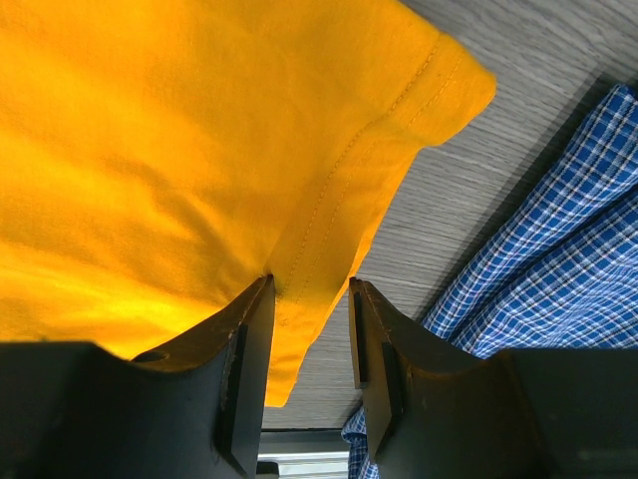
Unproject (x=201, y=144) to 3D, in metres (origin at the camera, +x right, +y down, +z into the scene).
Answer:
(-0.037, -0.030, 0.123)

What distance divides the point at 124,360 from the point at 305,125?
3.85 inches

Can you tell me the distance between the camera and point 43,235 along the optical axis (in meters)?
0.127

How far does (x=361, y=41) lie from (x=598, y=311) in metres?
0.167

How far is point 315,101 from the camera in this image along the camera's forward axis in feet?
0.392

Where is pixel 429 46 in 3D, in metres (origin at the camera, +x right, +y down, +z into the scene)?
(0.031, -0.055, 0.111)

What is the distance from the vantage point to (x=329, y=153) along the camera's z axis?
130 mm

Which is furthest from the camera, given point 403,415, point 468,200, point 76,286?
point 468,200

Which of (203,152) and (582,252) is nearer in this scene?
(203,152)

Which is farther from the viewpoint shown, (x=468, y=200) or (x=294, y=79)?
(x=468, y=200)

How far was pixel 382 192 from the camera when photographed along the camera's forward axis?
0.140 meters

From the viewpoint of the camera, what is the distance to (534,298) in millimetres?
169

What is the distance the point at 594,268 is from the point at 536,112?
65mm

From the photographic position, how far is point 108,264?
13.8 centimetres

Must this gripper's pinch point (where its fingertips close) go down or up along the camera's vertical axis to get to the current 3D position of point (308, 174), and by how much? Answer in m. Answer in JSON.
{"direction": "up", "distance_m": 0.040}

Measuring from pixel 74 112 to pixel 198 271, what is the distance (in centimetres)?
6.6

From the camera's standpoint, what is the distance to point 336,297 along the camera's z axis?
175 mm

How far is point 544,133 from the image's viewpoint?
0.154m

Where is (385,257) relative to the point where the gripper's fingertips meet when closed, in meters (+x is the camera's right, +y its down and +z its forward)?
(0.033, -0.009, 0.034)

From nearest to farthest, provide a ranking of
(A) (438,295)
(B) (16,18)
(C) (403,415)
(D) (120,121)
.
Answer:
(C) (403,415)
(B) (16,18)
(D) (120,121)
(A) (438,295)

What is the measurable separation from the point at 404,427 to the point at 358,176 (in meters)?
0.088

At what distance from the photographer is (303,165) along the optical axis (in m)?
0.132

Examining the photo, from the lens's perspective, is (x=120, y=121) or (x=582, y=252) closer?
(x=120, y=121)

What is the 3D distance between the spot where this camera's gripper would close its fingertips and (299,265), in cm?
0.9

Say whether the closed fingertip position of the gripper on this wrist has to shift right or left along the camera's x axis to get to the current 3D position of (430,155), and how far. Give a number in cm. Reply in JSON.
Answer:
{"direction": "right", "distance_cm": 4.5}

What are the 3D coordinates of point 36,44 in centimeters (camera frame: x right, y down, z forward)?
(-7.1, -4.9, 9.7)

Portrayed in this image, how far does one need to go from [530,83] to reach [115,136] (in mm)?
141
